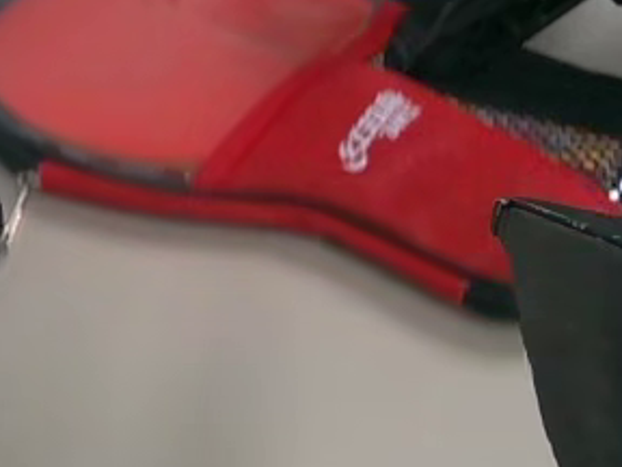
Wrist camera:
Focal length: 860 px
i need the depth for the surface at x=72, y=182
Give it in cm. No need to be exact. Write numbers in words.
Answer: twenty-nine centimetres
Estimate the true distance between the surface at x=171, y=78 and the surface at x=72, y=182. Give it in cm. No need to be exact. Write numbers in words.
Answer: six centimetres
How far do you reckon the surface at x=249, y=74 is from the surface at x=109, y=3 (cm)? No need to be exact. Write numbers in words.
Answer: nine centimetres
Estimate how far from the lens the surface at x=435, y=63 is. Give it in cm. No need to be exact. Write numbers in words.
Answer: thirty-two centimetres
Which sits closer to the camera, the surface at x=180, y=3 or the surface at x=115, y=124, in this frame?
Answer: the surface at x=115, y=124
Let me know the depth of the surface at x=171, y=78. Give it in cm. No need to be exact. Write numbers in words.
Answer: thirty-three centimetres
